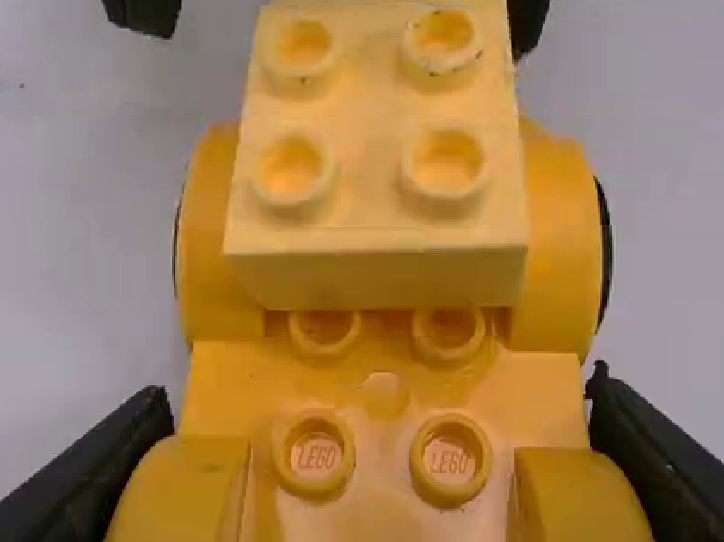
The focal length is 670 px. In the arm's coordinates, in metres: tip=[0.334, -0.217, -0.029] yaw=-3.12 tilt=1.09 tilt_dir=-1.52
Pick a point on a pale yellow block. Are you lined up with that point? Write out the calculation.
Pale yellow block: pixel (375, 195)
Spot straight below the gripper: (381, 420)
Error right in the image ≈ 0.001 m
Error up in the image ≈ 0.013 m
Image right, in the arm's axes = (cos(yaw), sin(yaw)) = (cos(-3.12), sin(-3.12)) = (-1.000, -0.022)
Image up, in the arm's axes = (-sin(yaw), cos(yaw)) = (0.022, -1.000)
Move = error right × image right + error up × image up = 0.001 × (-1.000, -0.022) + 0.013 × (0.022, -1.000) = (-0.001, -0.013) m
Goal = tip + move = (0.334, -0.217) + (-0.001, -0.013) = (0.333, -0.230) m
Distance to move = √((-0.001)² + (-0.013)²) = 0.013 m
Lined up (within 0.02 m)? 0.013 < 0.02, so yes
